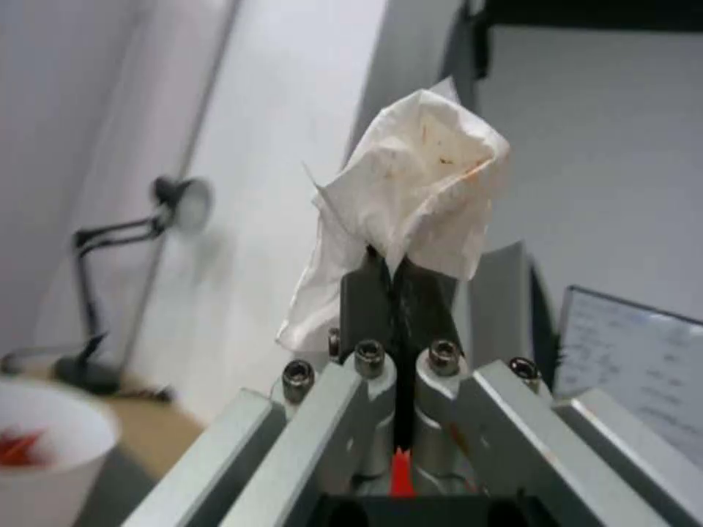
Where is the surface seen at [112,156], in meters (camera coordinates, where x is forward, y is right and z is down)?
(1.215, -0.827, -0.275)

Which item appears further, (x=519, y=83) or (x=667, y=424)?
(x=519, y=83)

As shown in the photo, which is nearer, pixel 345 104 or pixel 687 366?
pixel 345 104

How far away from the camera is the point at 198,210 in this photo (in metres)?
0.896

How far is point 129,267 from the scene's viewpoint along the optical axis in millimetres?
1094

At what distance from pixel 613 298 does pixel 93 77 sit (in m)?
2.840

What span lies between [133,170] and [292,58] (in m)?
0.596

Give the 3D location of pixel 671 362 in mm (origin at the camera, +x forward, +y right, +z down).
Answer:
(2118, 1890, 445)

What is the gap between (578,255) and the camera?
102.42 inches

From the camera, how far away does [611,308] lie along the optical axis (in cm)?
227.0

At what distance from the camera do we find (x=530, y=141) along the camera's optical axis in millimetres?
2895

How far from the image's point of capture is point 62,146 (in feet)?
3.743

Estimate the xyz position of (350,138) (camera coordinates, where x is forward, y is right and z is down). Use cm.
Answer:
(94.0, -0.9, -24.5)

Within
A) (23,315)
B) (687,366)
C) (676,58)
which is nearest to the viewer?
(23,315)

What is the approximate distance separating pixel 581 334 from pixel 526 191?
93.6 centimetres

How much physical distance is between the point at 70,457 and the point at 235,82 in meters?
0.886

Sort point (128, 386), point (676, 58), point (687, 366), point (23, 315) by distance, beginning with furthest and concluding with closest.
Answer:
point (676, 58) → point (687, 366) → point (23, 315) → point (128, 386)

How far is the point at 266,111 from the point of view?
106.4cm

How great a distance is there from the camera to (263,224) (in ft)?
3.265

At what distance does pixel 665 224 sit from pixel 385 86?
96.83 inches

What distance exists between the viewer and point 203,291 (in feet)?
3.381

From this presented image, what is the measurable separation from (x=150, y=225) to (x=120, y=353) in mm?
320

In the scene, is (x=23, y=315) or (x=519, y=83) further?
(x=519, y=83)
